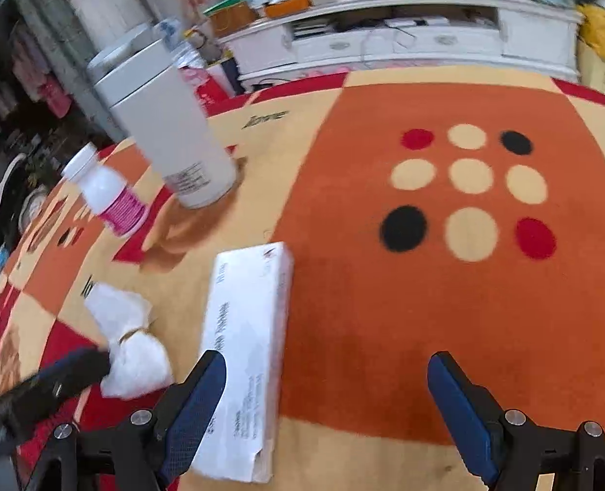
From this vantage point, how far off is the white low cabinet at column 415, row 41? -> 1149 millimetres
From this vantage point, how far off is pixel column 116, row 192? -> 267 millimetres
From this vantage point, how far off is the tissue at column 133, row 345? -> 155 millimetres
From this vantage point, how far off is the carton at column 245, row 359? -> 137 millimetres
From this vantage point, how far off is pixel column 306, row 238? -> 196 millimetres
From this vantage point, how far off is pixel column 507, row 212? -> 154 millimetres
